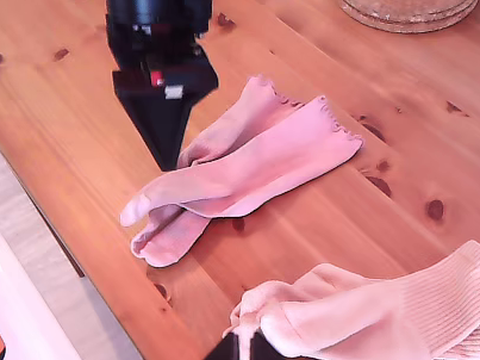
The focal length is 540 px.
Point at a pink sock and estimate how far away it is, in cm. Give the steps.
Location: (268, 144)
Edge pixels: (122, 224), (325, 104)
Span in pixels = √((325 - 122)² + (224 - 104)²) = 236 px
True span ≈ 23.4 cm
Depth = focal length · true span / span in pixels = 540 · 23.4 / 236 = 53.5 cm
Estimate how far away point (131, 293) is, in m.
0.474
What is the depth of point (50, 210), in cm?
52.8
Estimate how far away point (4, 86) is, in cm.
62.8
